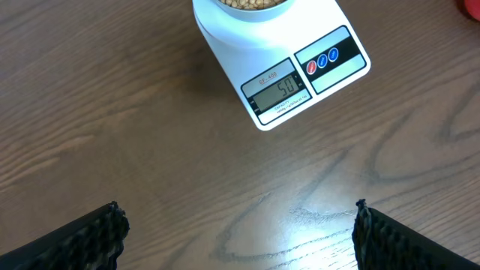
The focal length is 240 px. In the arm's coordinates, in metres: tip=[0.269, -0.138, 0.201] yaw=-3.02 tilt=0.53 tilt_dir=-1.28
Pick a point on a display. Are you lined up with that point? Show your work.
Display: pixel (283, 88)
Where the gripper would land: (257, 175)
Gap right in the image ≈ 0.031 m
Gap up in the image ≈ 0.102 m
Image right, in the arm's axes = (cos(yaw), sin(yaw)) = (cos(-3.02), sin(-3.02)) = (-0.993, -0.121)
Image up, in the arm's axes = (-sin(yaw), cos(yaw)) = (0.121, -0.993)
Move = gap right × image right + gap up × image up = 0.031 × (-0.993, -0.121) + 0.102 × (0.121, -0.993) = (-0.018, -0.105) m
Target = tip + move = (0.269, -0.138) + (-0.018, -0.105) = (0.251, -0.243) m
Length of the move = √((-0.018)² + (-0.105)²) = 0.107 m
Lined up (within 0.02 m)? 0.107 ≥ 0.02, so no
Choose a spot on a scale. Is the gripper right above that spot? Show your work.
Scale: pixel (290, 53)
Where the gripper would land: (257, 175)
Gap right in the image ≈ 0.038 m
Gap up in the image ≈ 0.141 m
Image right, in the arm's axes = (cos(yaw), sin(yaw)) = (cos(-3.02), sin(-3.02)) = (-0.993, -0.121)
Image up, in the arm's axes = (-sin(yaw), cos(yaw)) = (0.121, -0.993)
Move = gap right × image right + gap up × image up = 0.038 × (-0.993, -0.121) + 0.141 × (0.121, -0.993) = (-0.021, -0.145) m
Target = tip + move = (0.269, -0.138) + (-0.021, -0.145) = (0.248, -0.283) m
Length of the move = √((-0.021)² + (-0.145)²) = 0.147 m
Lined up (within 0.02 m)? 0.147 ≥ 0.02, so no
